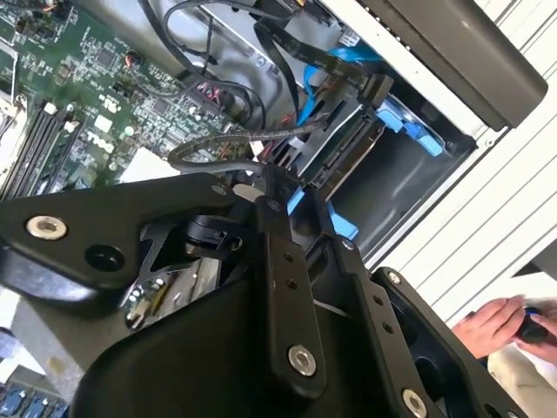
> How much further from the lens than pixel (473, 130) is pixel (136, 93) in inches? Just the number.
4.8
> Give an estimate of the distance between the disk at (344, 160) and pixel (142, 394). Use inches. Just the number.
7.0
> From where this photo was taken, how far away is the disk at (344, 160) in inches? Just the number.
8.3
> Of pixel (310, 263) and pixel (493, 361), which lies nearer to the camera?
pixel (310, 263)
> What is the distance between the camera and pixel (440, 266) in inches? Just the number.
17.2
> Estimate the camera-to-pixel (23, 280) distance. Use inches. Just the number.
2.5
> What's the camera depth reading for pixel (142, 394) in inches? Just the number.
2.1
